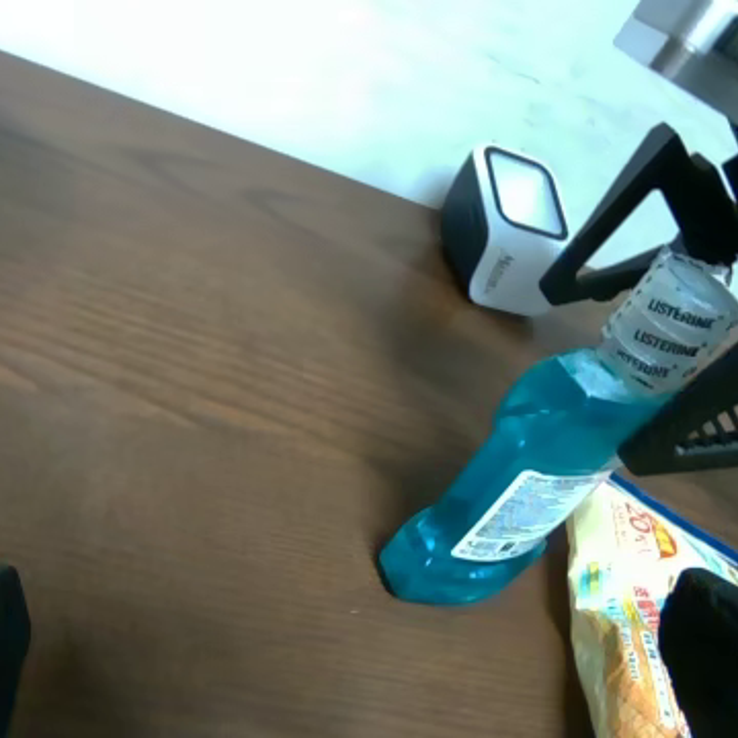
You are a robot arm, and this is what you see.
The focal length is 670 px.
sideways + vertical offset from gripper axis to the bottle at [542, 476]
Go 2.8 inches to the right and 2.5 inches down.
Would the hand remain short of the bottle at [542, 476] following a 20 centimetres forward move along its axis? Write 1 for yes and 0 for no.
0
